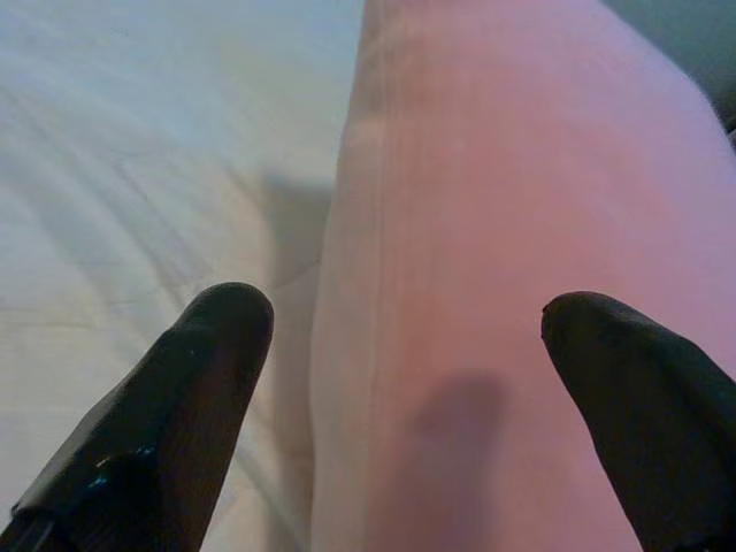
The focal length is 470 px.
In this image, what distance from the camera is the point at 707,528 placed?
0.204ft

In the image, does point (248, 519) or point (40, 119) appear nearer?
point (248, 519)

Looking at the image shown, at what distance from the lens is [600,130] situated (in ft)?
0.607

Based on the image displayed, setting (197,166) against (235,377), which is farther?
(197,166)

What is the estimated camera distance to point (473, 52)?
196 mm

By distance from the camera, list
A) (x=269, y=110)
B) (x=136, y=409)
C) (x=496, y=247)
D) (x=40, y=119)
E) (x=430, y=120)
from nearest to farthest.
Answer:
1. (x=136, y=409)
2. (x=496, y=247)
3. (x=430, y=120)
4. (x=40, y=119)
5. (x=269, y=110)

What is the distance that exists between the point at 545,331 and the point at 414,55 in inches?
5.49

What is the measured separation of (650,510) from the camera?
0.072 m

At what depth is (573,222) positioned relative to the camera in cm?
15.8

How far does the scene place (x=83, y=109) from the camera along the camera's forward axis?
289mm

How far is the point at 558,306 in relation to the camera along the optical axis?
3.97 inches

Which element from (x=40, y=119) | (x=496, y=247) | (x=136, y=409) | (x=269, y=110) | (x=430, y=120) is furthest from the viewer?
(x=269, y=110)

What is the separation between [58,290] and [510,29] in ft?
0.766

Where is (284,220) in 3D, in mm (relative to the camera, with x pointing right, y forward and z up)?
(-61, 328, 41)

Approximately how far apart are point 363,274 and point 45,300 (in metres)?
0.152

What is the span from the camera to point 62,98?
28.6 centimetres

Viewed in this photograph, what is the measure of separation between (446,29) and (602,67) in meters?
0.071

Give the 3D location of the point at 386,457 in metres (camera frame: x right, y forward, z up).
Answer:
(0.004, 0.126, -0.047)

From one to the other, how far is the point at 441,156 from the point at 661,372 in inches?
4.67

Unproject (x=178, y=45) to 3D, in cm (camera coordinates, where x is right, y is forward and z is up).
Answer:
(-15.9, 38.7, 19.3)

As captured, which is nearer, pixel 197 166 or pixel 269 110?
pixel 197 166

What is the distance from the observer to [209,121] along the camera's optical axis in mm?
350

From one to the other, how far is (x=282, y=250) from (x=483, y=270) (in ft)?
0.608
